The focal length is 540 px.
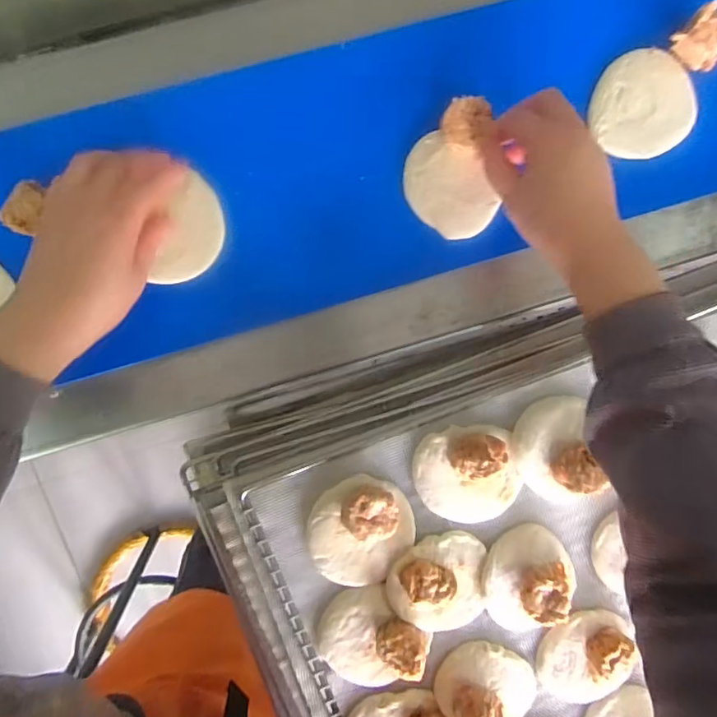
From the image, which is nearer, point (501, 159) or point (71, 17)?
point (501, 159)

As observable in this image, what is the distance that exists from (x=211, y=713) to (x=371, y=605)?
257 mm

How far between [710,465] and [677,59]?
1.199 ft

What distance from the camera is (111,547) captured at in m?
1.268

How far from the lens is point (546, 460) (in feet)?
1.410

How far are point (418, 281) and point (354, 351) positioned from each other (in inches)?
3.30

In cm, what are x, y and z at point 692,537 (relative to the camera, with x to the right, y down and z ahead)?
(17.7, 9.5, 28.5)

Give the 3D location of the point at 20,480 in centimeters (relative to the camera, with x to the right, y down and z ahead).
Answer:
(-74.3, 26.9, 118.6)

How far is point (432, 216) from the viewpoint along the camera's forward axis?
17.65 inches

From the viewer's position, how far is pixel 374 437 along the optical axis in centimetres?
43.3

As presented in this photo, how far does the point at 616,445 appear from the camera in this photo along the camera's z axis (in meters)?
0.325

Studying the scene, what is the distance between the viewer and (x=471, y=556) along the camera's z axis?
43.5cm

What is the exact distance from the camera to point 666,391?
0.309 meters

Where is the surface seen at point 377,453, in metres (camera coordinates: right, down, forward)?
(0.015, 0.075, 0.423)

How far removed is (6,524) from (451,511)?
3.757ft

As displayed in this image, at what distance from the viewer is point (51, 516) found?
1.220 metres

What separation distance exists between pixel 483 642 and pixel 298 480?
0.692ft

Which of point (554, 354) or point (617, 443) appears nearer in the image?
point (617, 443)

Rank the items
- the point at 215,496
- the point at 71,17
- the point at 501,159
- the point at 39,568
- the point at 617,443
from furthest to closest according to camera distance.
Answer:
the point at 39,568
the point at 71,17
the point at 215,496
the point at 501,159
the point at 617,443

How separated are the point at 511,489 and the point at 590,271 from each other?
182mm

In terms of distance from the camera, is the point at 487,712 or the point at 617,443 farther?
the point at 487,712

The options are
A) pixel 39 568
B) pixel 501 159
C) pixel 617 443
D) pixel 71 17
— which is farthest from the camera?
pixel 39 568

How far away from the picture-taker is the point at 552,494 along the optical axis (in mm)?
442
